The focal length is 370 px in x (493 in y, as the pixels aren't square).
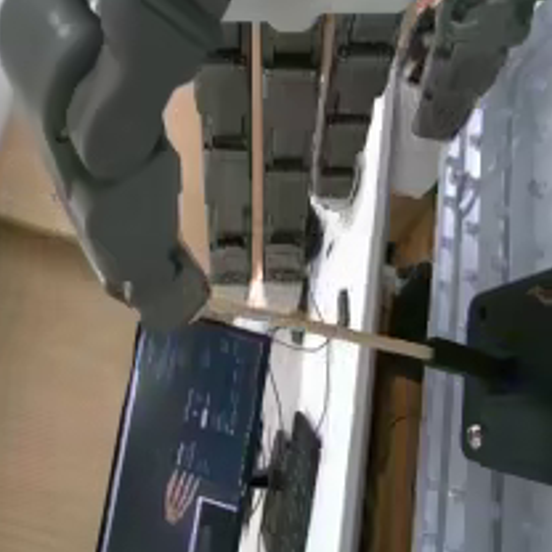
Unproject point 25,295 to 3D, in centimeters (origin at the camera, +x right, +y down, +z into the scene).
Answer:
(-168.8, 10.1, 240.7)

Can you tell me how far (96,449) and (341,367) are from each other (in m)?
2.285

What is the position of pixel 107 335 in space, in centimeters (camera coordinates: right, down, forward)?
(-115.7, 30.9, 247.4)

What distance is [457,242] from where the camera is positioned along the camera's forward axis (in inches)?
10.03

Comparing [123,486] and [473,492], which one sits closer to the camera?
[473,492]

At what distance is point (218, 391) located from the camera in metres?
0.860

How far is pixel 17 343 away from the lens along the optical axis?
236.2 centimetres

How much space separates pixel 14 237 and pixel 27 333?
507 millimetres

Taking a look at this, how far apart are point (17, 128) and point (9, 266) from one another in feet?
2.280

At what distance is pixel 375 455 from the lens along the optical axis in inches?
73.01

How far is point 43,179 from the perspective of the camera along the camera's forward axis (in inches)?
93.24

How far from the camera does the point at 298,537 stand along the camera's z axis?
25.02 inches

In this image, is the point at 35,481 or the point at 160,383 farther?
the point at 35,481

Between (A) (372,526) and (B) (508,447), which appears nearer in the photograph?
(B) (508,447)

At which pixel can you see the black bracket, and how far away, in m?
(532, 386), 0.158 m

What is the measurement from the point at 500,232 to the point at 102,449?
2.641 metres

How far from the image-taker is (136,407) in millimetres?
859

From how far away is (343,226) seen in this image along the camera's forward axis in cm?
74.4
